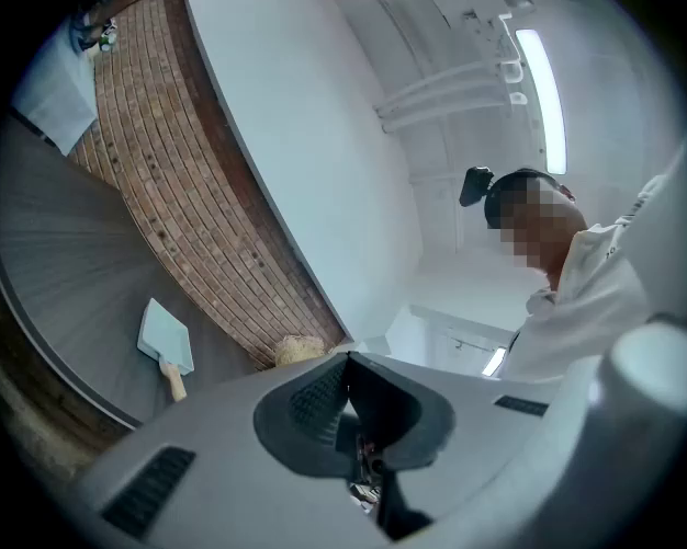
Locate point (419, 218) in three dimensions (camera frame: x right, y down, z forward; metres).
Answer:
(1.005, -0.739, 2.012)

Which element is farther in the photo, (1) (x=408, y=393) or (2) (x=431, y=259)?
(2) (x=431, y=259)

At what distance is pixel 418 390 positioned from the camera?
0.061 meters

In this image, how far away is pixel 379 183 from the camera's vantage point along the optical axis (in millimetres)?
1376

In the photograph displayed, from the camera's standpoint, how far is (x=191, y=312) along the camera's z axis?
1.976 ft

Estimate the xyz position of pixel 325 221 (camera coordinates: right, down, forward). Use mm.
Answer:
(-120, -350, 1067)

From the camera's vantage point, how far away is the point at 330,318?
145.8 centimetres

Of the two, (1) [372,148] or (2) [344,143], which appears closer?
(2) [344,143]

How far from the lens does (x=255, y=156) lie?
2.256 ft

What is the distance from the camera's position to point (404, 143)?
4.906ft

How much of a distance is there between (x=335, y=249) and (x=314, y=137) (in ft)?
2.527

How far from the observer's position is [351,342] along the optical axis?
1.548m

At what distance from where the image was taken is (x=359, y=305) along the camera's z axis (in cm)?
146.0

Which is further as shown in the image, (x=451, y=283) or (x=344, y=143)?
(x=451, y=283)

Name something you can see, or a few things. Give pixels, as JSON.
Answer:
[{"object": "pan", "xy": [165, 336]}, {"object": "sponge", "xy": [299, 349]}]

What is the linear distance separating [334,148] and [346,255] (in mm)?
789

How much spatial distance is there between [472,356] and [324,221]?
4265 mm

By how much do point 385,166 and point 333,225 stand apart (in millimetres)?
902
